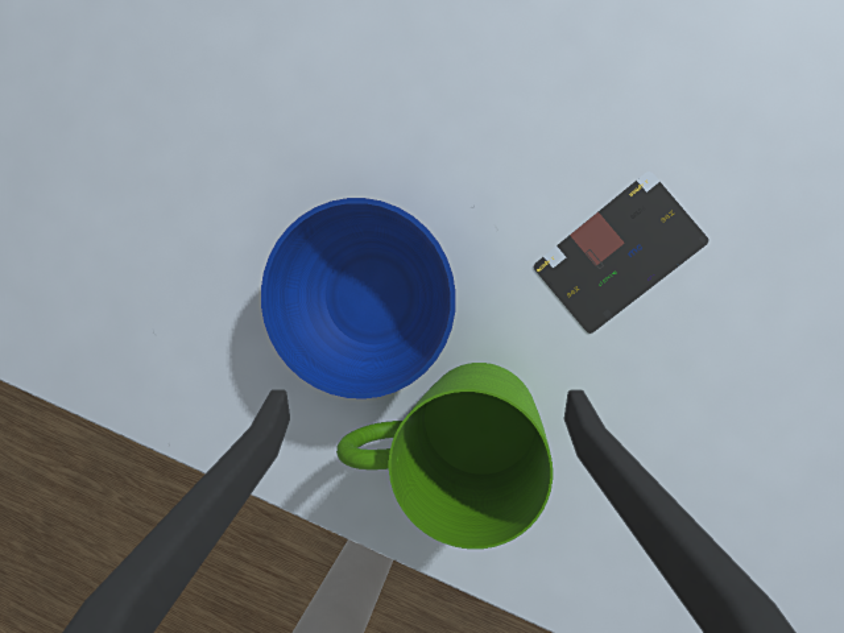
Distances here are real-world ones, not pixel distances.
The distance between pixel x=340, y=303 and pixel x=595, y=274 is 0.156 metres.
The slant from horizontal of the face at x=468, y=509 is 88°.
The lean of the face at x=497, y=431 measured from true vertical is 90°.
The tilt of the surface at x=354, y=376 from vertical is 27°.
